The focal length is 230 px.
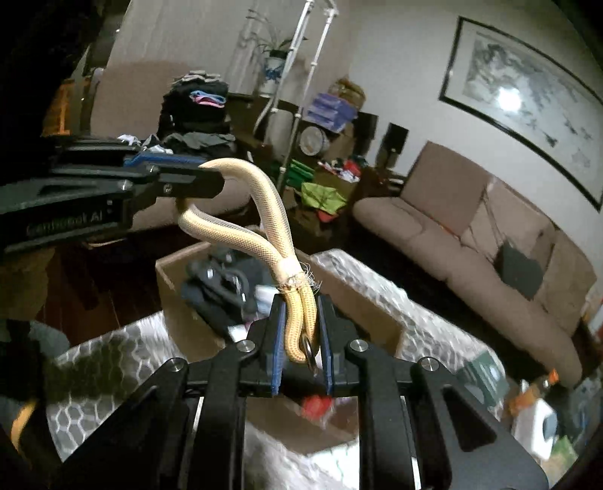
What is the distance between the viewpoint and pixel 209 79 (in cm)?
76.2

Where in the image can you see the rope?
[271, 211]

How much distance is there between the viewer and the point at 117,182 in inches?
2.64

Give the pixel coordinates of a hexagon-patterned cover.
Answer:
(94,362)

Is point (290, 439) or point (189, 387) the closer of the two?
point (189, 387)

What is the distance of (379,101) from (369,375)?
2.144 m

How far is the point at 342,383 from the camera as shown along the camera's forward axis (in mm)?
68

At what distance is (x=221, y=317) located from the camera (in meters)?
0.260

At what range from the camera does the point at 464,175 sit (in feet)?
4.041

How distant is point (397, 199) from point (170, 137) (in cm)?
139.5

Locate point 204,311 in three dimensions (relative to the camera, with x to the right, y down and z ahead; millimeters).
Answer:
(-114, 81, 253)

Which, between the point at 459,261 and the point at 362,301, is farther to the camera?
the point at 459,261

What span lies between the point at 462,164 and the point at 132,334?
5.967 ft

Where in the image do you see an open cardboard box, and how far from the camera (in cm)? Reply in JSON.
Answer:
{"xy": [168, 279], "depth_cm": 23.0}

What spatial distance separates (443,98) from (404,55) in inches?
21.57

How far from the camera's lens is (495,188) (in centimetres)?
105.5

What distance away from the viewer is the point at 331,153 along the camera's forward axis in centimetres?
170.0

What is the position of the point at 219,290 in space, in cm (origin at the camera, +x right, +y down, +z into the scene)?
(-9.6, 5.6, 26.3)

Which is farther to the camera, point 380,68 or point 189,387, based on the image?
point 380,68

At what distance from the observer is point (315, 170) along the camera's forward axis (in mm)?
1647
